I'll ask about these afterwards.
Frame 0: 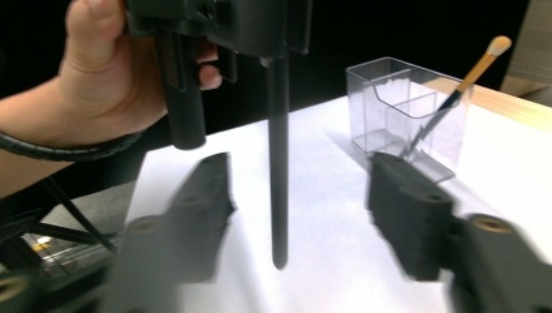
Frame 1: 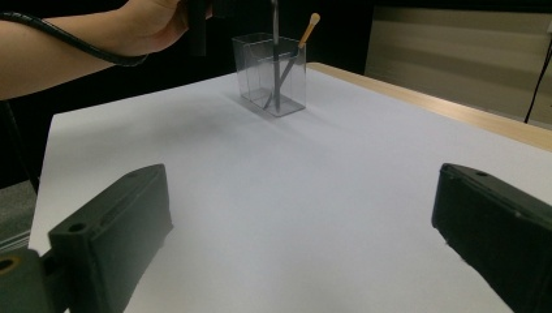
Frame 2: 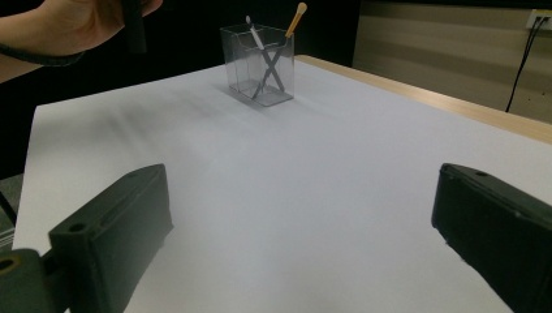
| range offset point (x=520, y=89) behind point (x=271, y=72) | 30.5 in |
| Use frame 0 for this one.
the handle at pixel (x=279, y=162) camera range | 4.3 in |
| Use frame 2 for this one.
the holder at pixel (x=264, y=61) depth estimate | 15.8 in |
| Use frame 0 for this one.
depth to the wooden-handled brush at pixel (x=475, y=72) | 9.3 in |
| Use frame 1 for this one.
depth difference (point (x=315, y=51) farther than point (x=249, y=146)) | 31.4 in |
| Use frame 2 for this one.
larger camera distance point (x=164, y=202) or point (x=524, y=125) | point (x=524, y=125) |
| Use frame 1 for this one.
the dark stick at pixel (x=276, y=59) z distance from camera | 15.4 in |
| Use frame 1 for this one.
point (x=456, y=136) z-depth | 13.9 in |
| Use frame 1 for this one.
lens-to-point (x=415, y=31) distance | 57.1 in |
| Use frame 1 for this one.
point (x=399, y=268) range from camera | 8.2 in |
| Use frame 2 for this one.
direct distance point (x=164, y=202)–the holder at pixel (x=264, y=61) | 14.0 in |
